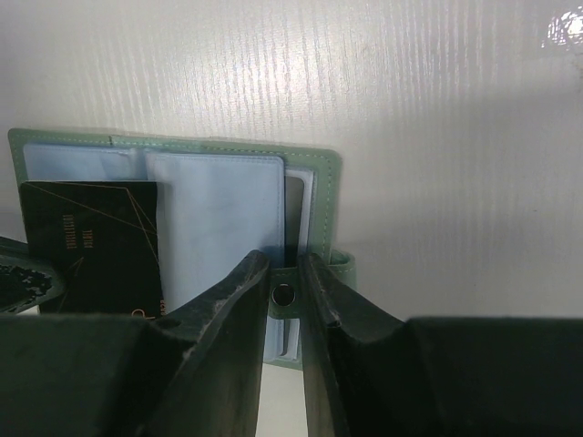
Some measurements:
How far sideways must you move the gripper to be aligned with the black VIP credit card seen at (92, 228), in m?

I'd say 0.08 m left.

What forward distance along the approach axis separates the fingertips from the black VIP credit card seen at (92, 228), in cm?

1 cm from the fingertips.

